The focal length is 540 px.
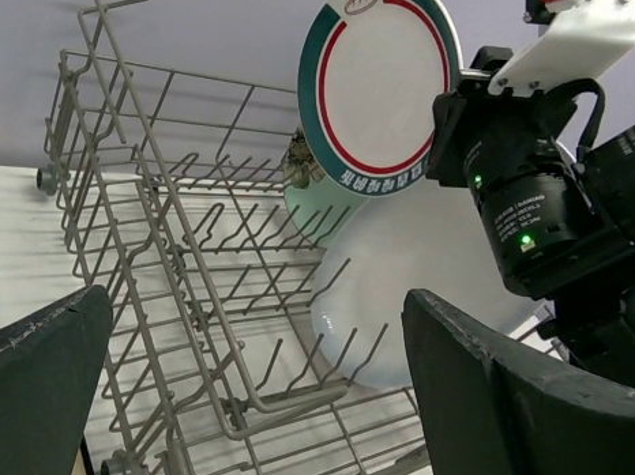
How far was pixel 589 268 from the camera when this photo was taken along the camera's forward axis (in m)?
0.283

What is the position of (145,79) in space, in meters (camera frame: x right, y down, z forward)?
(-0.190, -0.175, 0.576)

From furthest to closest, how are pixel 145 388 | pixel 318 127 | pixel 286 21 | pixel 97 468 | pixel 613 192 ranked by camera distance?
pixel 286 21, pixel 318 127, pixel 145 388, pixel 97 468, pixel 613 192

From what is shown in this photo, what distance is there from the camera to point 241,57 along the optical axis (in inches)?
24.34

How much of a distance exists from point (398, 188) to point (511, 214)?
0.205 meters

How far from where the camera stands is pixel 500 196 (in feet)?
1.043

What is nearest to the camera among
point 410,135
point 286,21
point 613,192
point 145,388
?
point 613,192

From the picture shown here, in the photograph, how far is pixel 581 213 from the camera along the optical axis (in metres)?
0.292

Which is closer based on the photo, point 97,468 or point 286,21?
point 97,468

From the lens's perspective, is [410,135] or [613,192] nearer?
[613,192]

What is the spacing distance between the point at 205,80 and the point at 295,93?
13.0cm

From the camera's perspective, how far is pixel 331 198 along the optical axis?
683 millimetres

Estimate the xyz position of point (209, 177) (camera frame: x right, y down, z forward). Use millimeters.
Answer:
(-148, -82, 720)

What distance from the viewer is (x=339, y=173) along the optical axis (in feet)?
1.813

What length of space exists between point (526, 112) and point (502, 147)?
32mm

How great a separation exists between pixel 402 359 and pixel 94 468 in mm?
300

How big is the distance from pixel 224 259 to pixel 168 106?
0.628 feet

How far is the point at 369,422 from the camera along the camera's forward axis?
589mm

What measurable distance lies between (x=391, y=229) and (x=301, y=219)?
17.5cm

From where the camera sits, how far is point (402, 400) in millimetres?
635

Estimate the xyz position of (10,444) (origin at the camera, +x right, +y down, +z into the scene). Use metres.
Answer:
(-0.055, 0.037, 0.091)

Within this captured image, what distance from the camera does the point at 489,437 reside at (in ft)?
0.299
